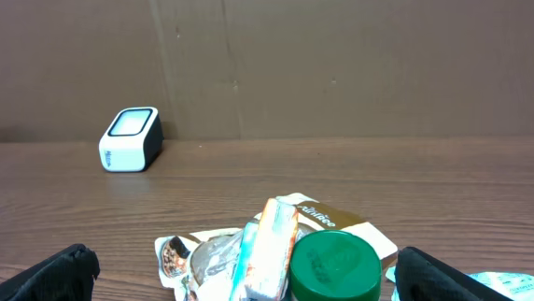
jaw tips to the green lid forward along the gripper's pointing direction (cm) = 8.5
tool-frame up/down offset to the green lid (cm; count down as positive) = +9.3
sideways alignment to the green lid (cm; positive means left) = -5.8
